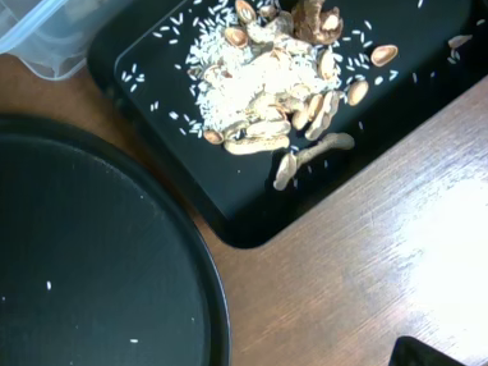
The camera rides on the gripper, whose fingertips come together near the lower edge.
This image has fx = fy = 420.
Tell me the along-axis distance from the gripper's tips to the black rectangular tray at x=224, y=181. Roughly is fine.
Around 23 cm to go.

Please check if the fingers are aligned to the black rectangular tray at x=224, y=181 within 2 cm. Reply YES or NO.
NO

